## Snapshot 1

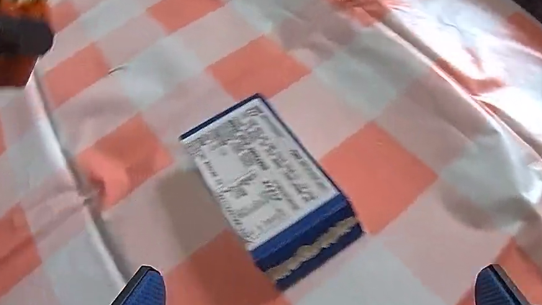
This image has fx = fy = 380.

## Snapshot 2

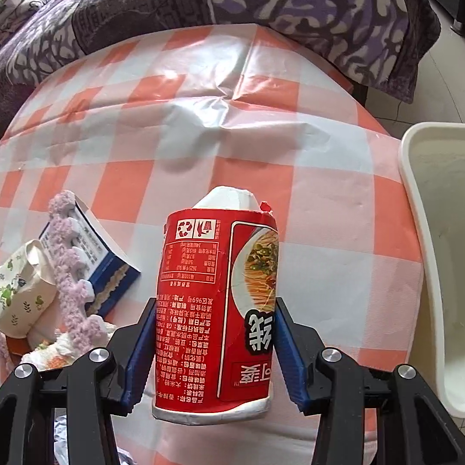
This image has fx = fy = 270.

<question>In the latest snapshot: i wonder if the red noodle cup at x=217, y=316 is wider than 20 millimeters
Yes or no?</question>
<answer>yes</answer>
